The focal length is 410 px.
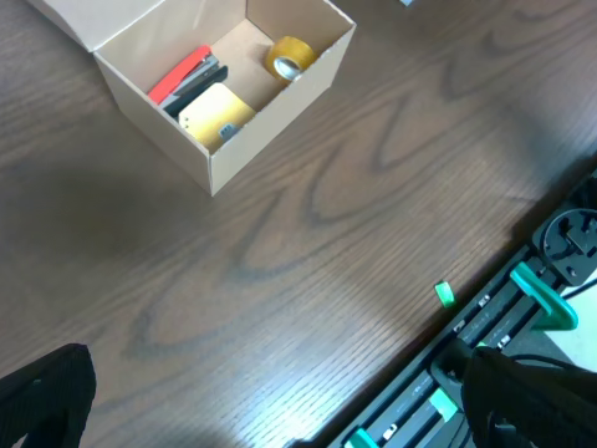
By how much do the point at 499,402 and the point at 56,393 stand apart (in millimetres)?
89

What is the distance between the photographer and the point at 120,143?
16.01 inches

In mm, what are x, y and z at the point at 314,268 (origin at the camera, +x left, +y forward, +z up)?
(-15, 408, -44)

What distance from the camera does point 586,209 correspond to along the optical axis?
1.443ft

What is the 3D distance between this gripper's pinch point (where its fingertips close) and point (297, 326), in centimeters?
30.3

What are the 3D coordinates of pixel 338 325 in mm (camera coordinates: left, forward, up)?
(-39, 398, -99)

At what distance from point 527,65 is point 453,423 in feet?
1.44

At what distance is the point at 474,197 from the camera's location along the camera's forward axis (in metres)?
0.46

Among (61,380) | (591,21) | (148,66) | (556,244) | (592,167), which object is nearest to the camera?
(61,380)

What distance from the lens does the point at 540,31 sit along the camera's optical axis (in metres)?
0.55

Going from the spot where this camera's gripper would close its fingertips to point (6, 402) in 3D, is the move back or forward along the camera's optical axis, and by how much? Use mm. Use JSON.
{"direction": "back", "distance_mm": 31}

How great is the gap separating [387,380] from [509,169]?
10.97 inches

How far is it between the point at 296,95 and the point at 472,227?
23.8cm

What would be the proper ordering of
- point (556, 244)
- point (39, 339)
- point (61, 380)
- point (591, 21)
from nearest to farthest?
point (61, 380), point (39, 339), point (556, 244), point (591, 21)

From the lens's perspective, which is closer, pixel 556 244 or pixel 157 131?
pixel 157 131

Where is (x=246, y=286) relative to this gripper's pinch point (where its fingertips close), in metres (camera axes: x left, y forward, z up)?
(0.044, 0.297, -0.027)

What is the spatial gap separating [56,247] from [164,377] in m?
0.16

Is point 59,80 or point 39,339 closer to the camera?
point 39,339

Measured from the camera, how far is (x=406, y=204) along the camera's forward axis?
44.4cm

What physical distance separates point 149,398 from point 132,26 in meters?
0.33

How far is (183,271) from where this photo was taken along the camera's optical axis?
38.5 centimetres

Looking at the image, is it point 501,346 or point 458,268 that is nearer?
point 501,346

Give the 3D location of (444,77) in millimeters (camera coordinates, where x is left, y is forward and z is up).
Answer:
(-176, 498, 177)

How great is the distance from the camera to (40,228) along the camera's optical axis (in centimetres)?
37.2

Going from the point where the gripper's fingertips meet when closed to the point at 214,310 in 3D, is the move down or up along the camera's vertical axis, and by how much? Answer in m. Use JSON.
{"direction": "down", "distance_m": 0.048}

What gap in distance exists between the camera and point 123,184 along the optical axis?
39.6 cm

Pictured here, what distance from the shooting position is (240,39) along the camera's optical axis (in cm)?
46.3
